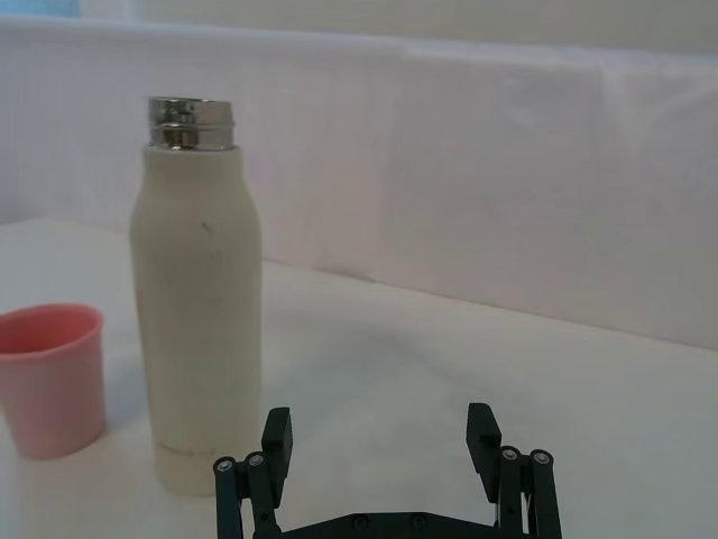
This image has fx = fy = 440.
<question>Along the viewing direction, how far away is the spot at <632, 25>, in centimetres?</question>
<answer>45.7 centimetres.</answer>
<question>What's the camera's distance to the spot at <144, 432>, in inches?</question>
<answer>12.2 inches.</answer>
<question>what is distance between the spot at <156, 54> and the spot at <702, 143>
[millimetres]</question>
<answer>636 millimetres.</answer>
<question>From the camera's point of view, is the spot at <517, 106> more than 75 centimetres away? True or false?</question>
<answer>False.</answer>
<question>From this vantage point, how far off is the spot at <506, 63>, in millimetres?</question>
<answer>466 millimetres.</answer>
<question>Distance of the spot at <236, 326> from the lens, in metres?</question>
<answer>0.233 metres.</answer>
